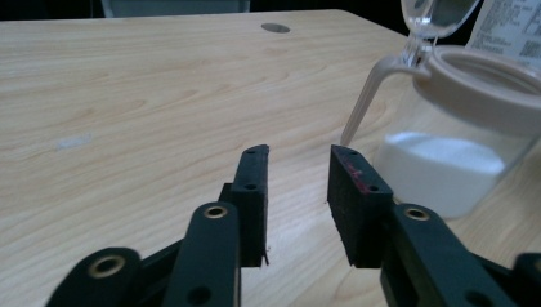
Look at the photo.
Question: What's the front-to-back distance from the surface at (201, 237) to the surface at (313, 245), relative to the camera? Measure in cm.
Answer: 10.5 cm

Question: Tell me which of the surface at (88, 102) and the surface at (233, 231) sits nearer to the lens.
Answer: The surface at (233, 231)

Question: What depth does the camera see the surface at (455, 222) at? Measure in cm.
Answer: 19.4 cm

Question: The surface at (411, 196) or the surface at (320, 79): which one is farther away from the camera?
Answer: The surface at (320, 79)

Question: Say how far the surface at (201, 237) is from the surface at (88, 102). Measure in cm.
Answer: 23.9 cm

